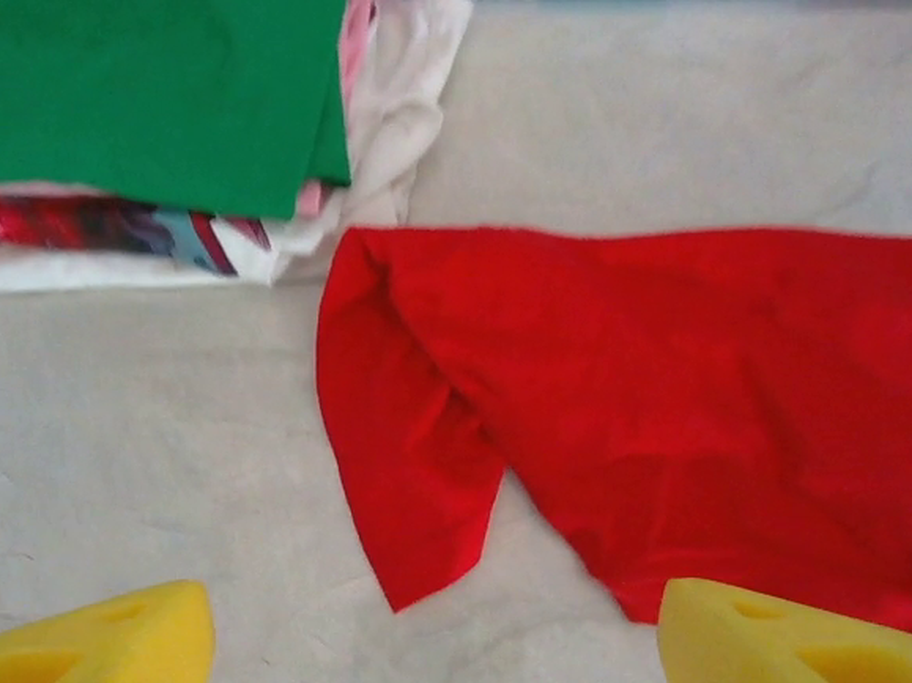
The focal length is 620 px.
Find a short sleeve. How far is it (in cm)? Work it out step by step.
Position in the image: (400, 457)
Edge pixels: (326, 293), (465, 572)
Apparent span = √((465 − 326)² + (572 − 293)²) = 312 px
Actual span ≈ 14.4 cm
Distance from the camera = focal length × actual span / apparent span = 620 × 14.4 / 312 = 28.6 cm
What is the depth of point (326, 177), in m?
0.285
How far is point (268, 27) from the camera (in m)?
0.287
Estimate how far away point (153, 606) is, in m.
0.080
